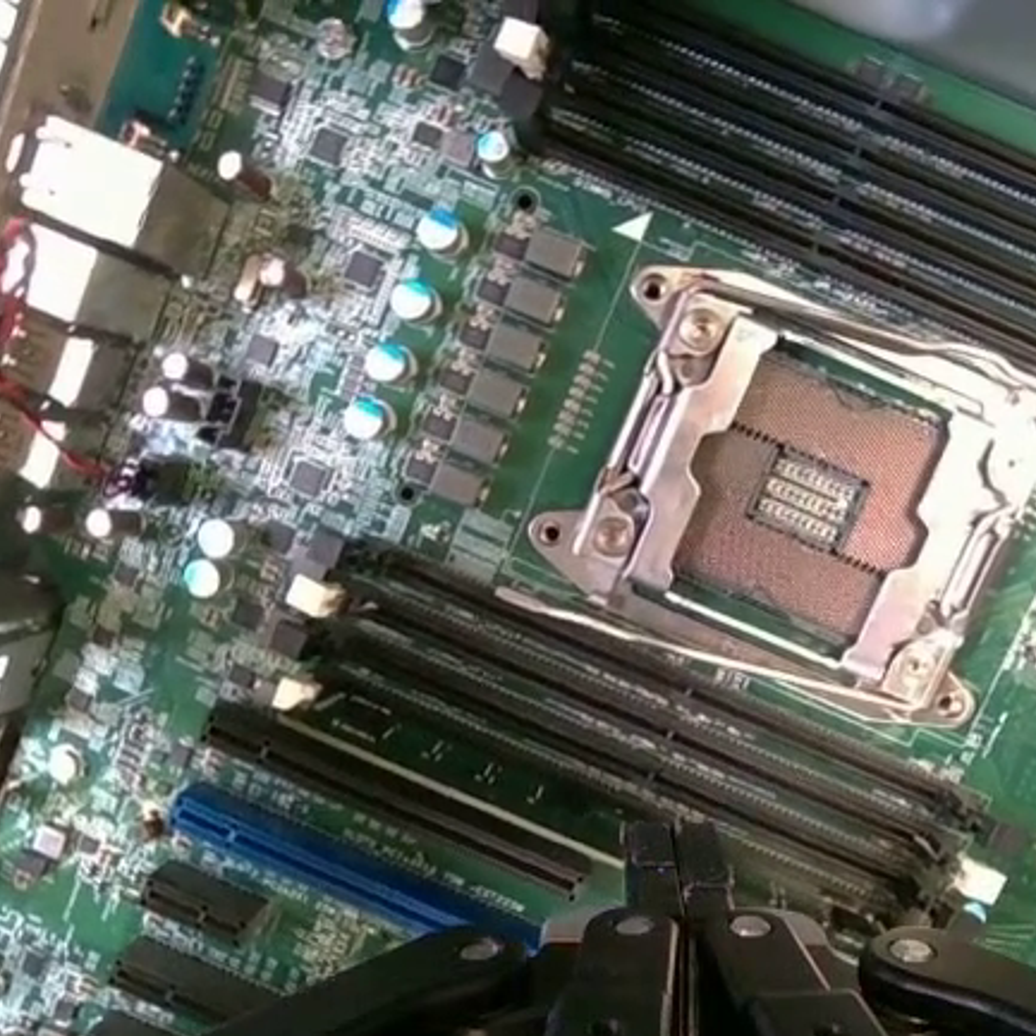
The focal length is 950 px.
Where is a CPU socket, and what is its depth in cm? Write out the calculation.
Position in the image: (819, 479)
Edges: (620, 431), (1002, 558)
Span in pixels = sqrt((1002 - 620)^2 + (558 - 431)^2) = 403 px
Actual span ≈ 8.3 cm
Depth = focal length * actual span / span in pixels = 950 * 8.3 / 403 = 19.6 cm
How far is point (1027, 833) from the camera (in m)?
0.20
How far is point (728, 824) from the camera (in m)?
0.20
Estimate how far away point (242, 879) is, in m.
0.22
